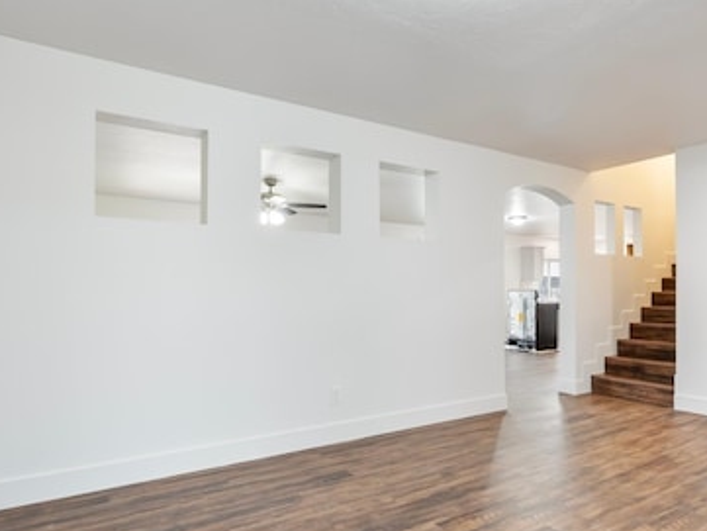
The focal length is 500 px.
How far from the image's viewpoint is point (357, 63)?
3112 mm

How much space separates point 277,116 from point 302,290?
1284 millimetres

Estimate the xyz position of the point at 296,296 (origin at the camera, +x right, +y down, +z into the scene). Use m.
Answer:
(-0.39, 0.24, 3.79)

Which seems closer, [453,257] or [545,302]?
[453,257]

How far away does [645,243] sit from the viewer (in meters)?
6.09

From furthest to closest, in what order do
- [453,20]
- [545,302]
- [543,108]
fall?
[545,302], [543,108], [453,20]

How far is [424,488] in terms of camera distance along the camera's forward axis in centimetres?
290

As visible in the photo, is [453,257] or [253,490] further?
[453,257]

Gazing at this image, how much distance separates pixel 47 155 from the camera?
309 centimetres

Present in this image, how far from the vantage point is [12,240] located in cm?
299

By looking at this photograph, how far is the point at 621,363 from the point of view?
17.7ft

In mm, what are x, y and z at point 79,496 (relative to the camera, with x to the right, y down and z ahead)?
(-1531, 1326, 2988)

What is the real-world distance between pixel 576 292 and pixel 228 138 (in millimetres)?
4016

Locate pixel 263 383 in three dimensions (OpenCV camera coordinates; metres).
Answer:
(-0.61, 0.85, 3.62)

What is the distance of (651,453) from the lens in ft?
10.9

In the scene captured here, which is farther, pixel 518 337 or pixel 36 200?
pixel 518 337

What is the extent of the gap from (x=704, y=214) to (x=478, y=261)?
2.21 metres

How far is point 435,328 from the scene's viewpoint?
444 cm

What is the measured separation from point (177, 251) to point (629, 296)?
17.2 ft

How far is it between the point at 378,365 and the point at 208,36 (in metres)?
2.61

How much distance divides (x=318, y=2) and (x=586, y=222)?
424cm

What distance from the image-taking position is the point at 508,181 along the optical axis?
195 inches

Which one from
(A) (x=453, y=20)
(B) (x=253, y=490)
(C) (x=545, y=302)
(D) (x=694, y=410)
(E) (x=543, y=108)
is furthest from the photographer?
(C) (x=545, y=302)
